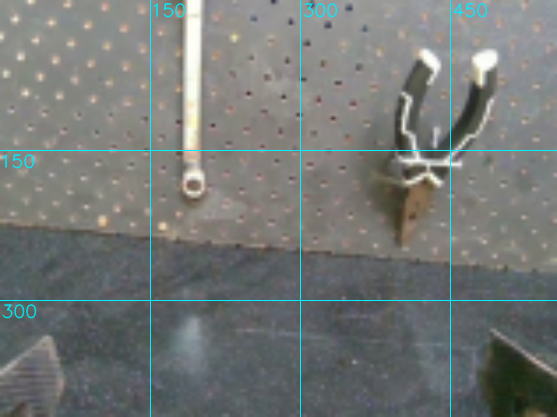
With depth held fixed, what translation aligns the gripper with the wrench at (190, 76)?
left 6.6 cm, up 1.3 cm

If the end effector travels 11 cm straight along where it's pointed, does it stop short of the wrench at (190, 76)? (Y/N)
Y

